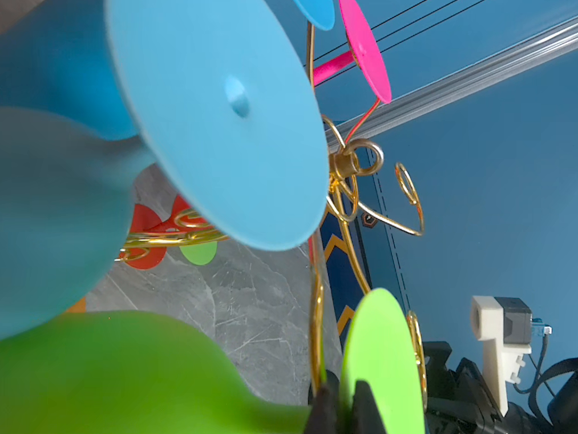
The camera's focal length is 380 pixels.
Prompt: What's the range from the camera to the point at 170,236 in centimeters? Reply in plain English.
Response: The depth is 27.3 cm.

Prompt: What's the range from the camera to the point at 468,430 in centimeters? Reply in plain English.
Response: About 30.0 cm from the camera.

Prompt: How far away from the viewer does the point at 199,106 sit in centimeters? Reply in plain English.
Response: Close to 9.2 cm.

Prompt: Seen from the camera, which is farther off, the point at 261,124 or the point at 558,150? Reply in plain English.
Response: The point at 558,150 is the farther one.

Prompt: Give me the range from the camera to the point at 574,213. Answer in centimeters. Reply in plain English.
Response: I'd estimate 68.0 cm.

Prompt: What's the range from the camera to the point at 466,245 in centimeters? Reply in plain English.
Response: Estimated at 78.8 cm.

